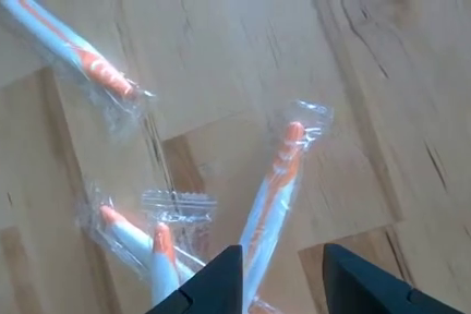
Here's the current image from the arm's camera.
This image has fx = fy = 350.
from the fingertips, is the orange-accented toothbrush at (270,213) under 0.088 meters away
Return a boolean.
true

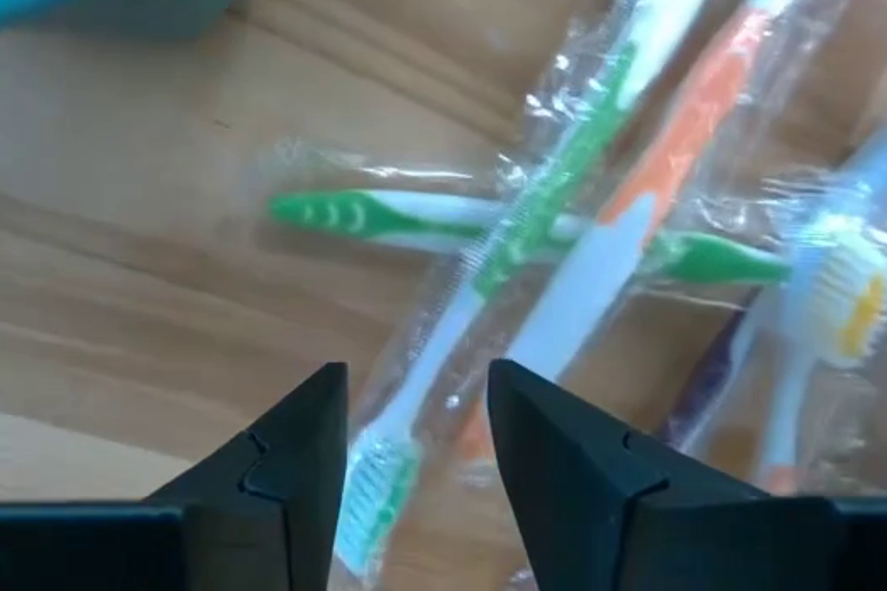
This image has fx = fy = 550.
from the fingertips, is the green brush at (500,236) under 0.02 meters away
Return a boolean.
false

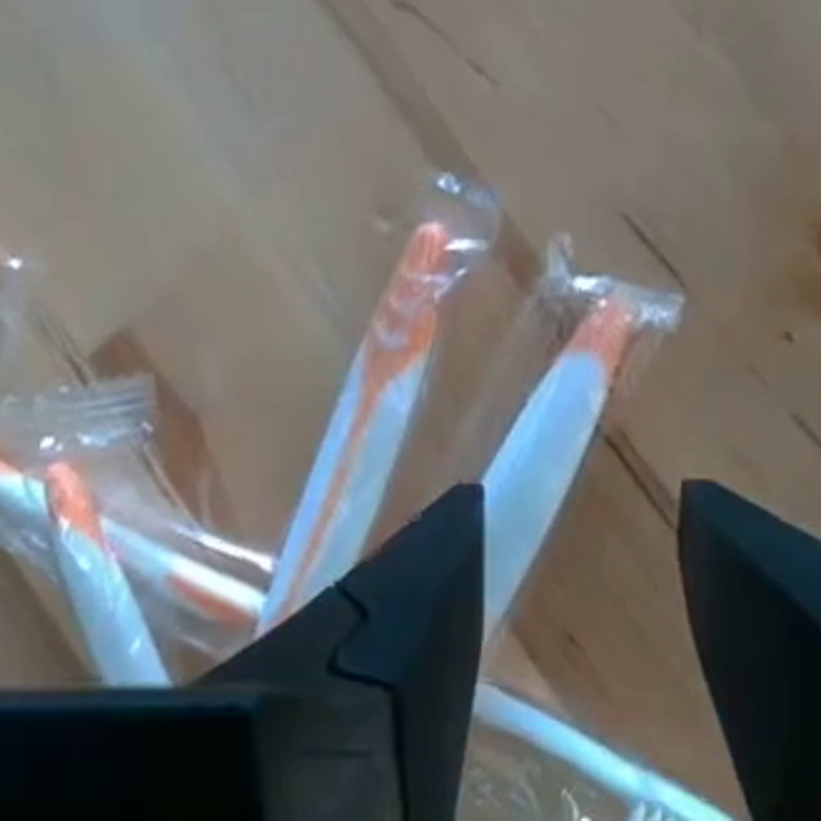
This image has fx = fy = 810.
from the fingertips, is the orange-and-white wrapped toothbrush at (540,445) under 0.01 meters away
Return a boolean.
false

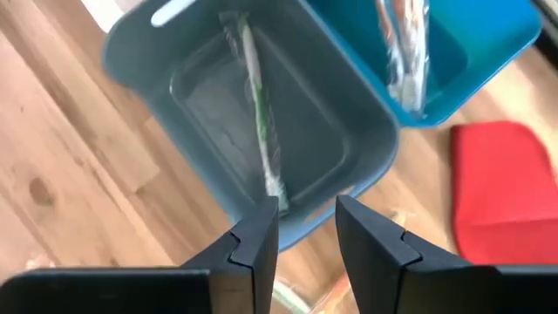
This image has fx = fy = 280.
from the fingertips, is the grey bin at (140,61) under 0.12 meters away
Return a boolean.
false

